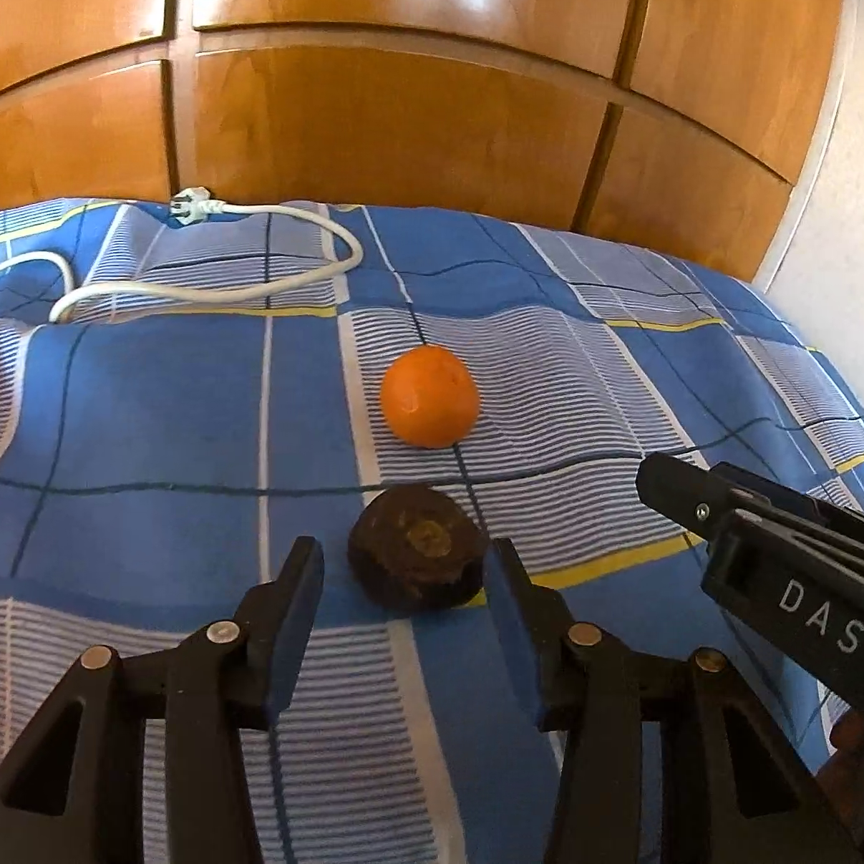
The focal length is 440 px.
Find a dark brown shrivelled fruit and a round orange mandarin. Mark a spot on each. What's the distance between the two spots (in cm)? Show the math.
Dark brown shrivelled fruit: at (416, 558), depth ~ 11.9 cm
Round orange mandarin: at (430, 397), depth ~ 15.7 cm
Gap in the image plane ~ 4.8 cm
Depth gap = 15.7 - 11.9 = 3.8 cm
Distance = sqrt(gap in the image plane**2 + depth gap**2) = sqrt(4.8**2 + 3.8**2) = 6.1 cm
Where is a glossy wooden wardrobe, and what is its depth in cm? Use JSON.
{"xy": [376, 113], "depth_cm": 28.0}
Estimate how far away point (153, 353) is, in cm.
17.4
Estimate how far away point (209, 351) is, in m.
0.181
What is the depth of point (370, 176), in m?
0.321
